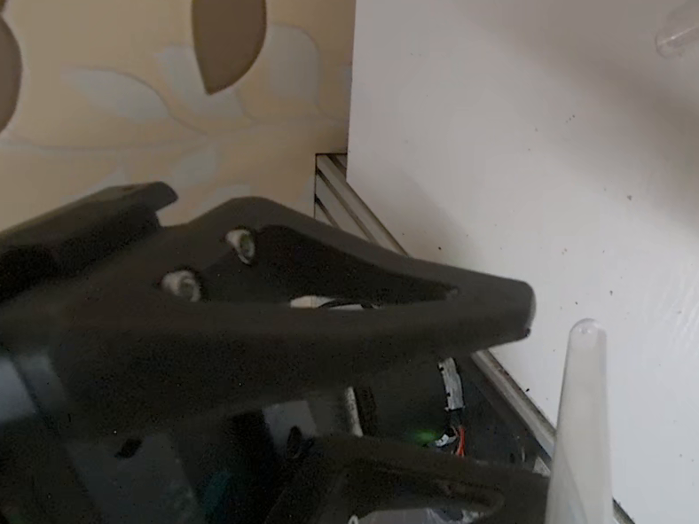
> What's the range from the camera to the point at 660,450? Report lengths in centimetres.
I'd say 23.0 cm.
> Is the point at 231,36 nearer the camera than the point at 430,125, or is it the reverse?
The point at 430,125, it seems.
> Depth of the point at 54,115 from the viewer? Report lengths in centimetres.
Somewhere near 59.2 cm.
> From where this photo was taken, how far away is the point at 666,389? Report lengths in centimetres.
Roughly 22.4 cm from the viewpoint.
